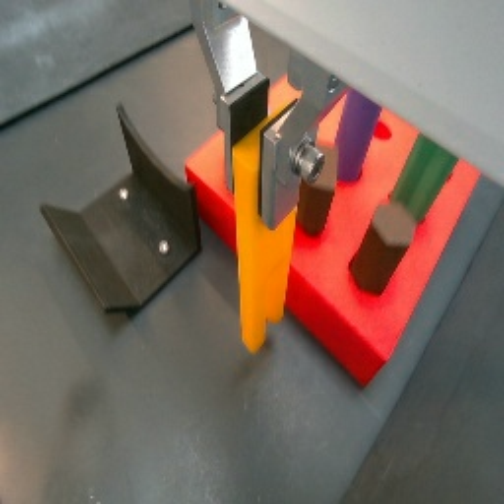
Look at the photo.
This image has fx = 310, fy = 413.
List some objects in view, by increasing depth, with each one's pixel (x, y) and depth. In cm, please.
brown hexagonal peg: [388, 237]; 21.6 cm
red peg board: [361, 329]; 23.9 cm
brown hexagonal peg: [315, 199]; 24.4 cm
green peg: [428, 166]; 24.5 cm
purple peg: [359, 121]; 26.5 cm
black plastic holder: [140, 233]; 32.6 cm

